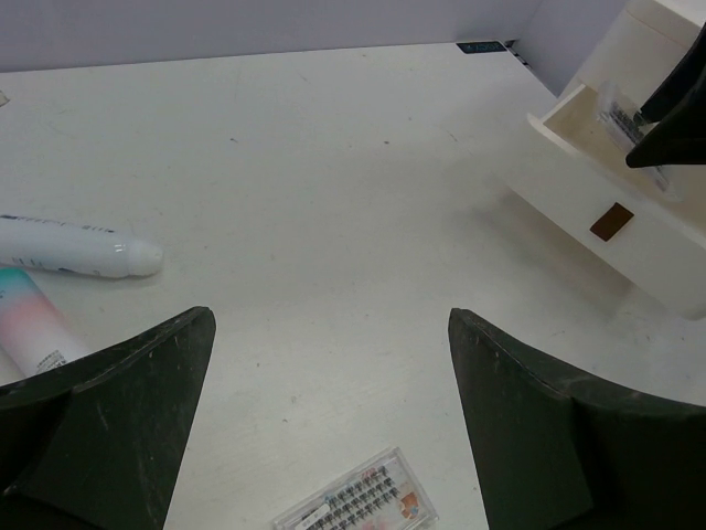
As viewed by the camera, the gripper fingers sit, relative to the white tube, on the right.
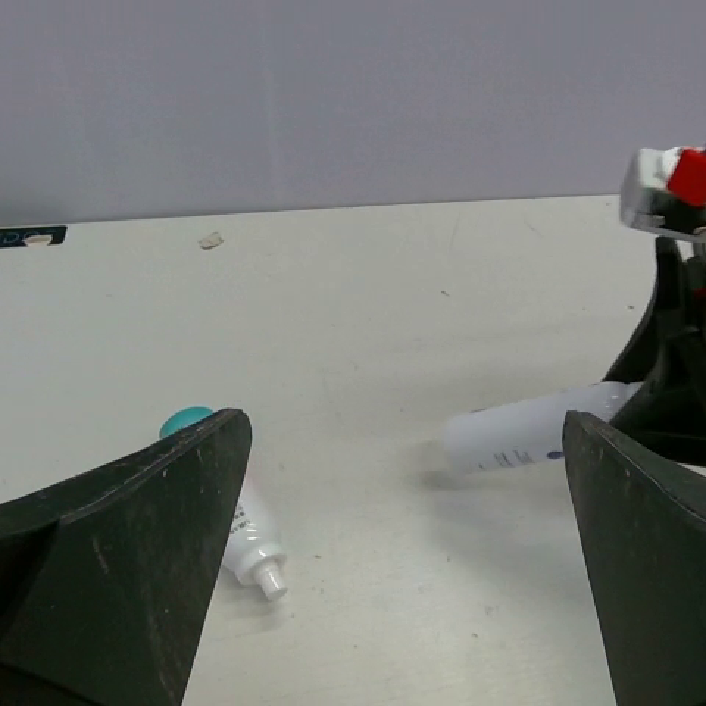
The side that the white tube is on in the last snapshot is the right.
